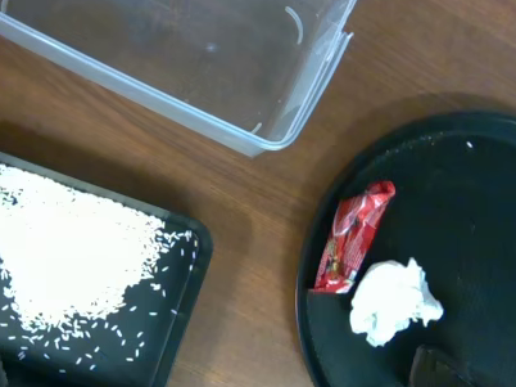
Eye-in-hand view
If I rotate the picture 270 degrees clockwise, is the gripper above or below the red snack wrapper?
below

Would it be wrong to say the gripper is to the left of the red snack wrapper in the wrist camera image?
no

